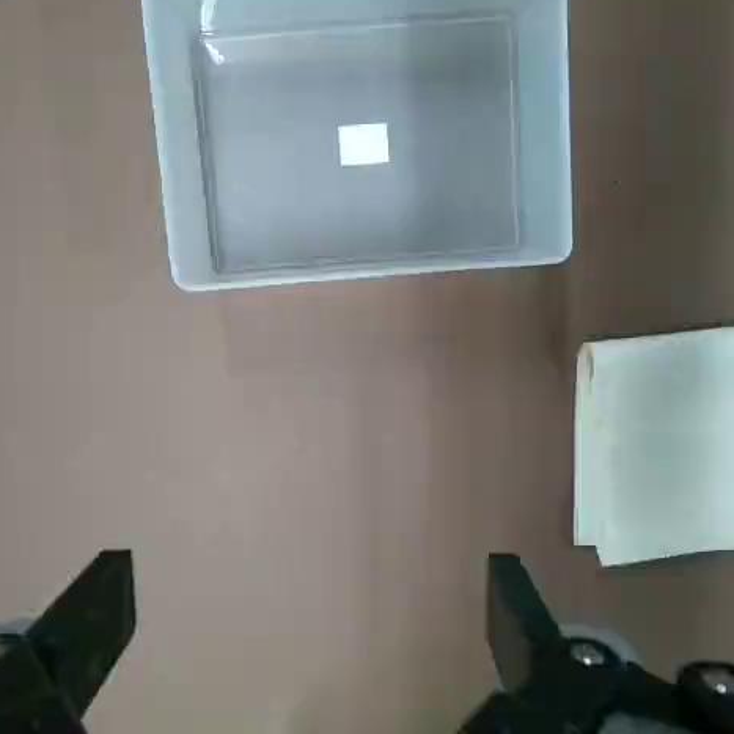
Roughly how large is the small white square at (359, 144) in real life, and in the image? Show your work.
True size ≈ 4.4 cm
Edge pixels: (340, 146), (387, 142)
Size in pixels = √((387 - 340)² + (146 - 142)²) = 47 px
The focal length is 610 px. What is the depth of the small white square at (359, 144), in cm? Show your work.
Distance = focal length × true size / size in pixels = 610 × 4.4 / 47 = 57.1 cm
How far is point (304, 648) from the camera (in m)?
0.65
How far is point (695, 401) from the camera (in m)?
0.59
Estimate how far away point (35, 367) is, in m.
0.60
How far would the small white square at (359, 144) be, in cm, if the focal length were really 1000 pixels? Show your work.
Distance = focal length × true size / size in pixels = 1000 × 4.4 / 47 = 93.6 cm
